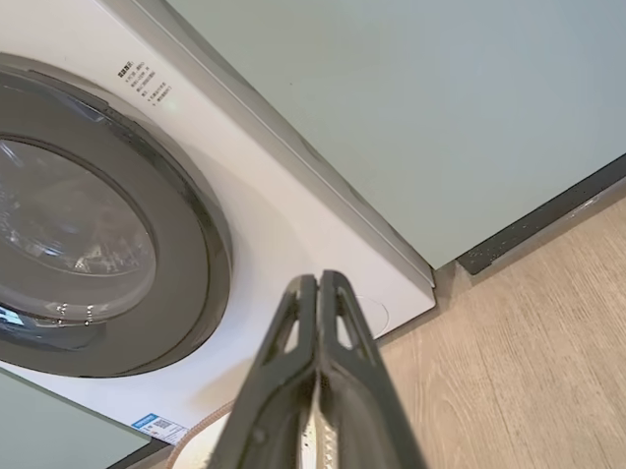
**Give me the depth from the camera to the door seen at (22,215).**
Approx. 60.0 cm

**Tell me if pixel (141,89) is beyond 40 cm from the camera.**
Yep

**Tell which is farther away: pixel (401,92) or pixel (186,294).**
Pixel (186,294)

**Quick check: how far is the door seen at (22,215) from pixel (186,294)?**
Approx. 22.9 cm

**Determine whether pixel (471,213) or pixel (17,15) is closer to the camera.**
Pixel (17,15)

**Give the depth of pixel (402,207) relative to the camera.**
Approx. 58.8 cm

